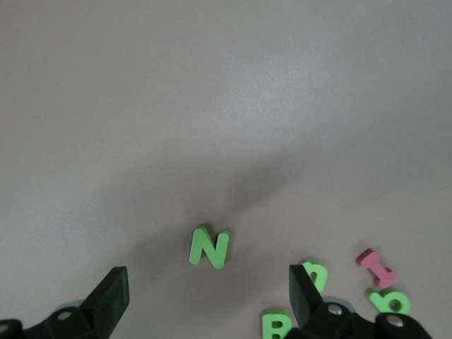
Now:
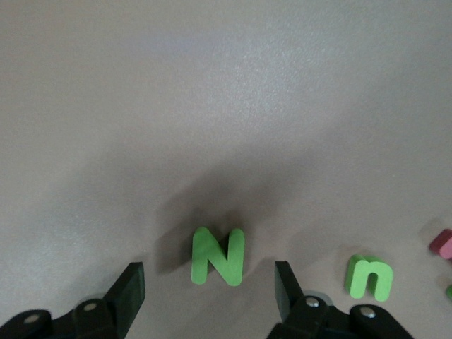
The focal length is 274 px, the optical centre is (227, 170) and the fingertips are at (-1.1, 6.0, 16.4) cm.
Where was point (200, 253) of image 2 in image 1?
[197, 243]
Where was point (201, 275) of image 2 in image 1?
[196, 258]
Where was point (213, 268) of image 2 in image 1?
[205, 254]
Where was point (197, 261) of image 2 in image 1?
[194, 248]
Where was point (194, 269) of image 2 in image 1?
[192, 253]
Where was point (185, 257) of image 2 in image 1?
[186, 244]
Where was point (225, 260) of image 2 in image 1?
[214, 250]
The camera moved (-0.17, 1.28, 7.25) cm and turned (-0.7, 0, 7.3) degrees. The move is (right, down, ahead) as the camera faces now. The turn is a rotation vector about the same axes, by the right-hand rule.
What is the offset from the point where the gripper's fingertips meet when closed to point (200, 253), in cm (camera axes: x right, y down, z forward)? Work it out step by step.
Match in image 1: (197, 243)
Lens distortion: small, but the point shifts too little to triangulate reliably
Depth by eye ≈ 15.5 cm
Right of the camera = (x - centre x) · depth / focal length = (200 - 227) · 15.5 / 274 = -1.5 cm
Down from the camera = (y - centre y) · depth / focal length = (253 - 170) · 15.5 / 274 = 4.7 cm
From the fingertips = (right, down, depth) - fingertips = (-1.5, 4.7, 15.5) - (-1.1, 6.0, 16.4) = (-0.4, -1.3, -0.9) cm
If I closed now, would that point be between the fingertips? maybe
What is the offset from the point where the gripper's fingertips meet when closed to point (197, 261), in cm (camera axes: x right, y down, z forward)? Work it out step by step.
Match in image 1: (194, 248)
Lens distortion: small
Corrected for the turn = (194, 248) rotated by (0.7, 0, -7.3) degrees = (204, 248)
Shift in y = 248 - 261 = -13 px
Pixels from centre = 248 - 170 = 78 px
Depth = (focal length · move down - pixels from centre · move ahead) / shift = (274 · 1.28 - 78 · 7.25) / (-13) = (350.72 - 565.5) / (-13) = -214.78 / (-13) = 16.5 cm
Right of the camera = (x - centre x) · depth / focal length = (197 - 227) · 16.5 / 274 = -1.8 cm
Down from the camera = (y - centre y) · depth / focal length = (261 - 170) · 16.5 / 274 = 5.5 cm
From the fingertips = (right, down, depth) - fingertips = (-1.8, 5.5, 16.5) - (-1.1, 6.0, 16.4) = (-0.7, -0.5, 0.1) cm
If I closed now, would that point be between the fingertips? yes
